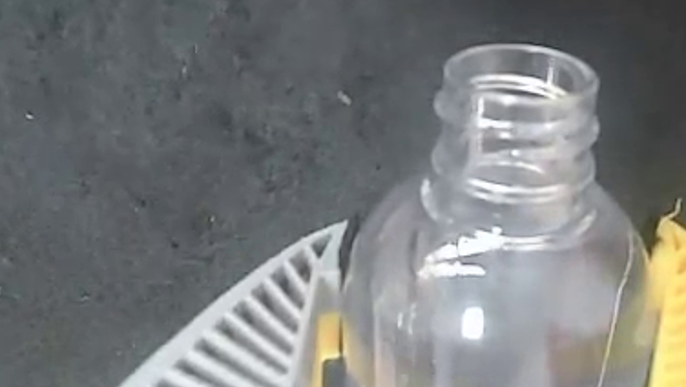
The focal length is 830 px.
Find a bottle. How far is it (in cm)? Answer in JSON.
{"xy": [498, 314], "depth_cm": 11.0}
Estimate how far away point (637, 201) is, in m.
0.184
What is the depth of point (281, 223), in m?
0.185
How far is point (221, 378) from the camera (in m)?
0.098
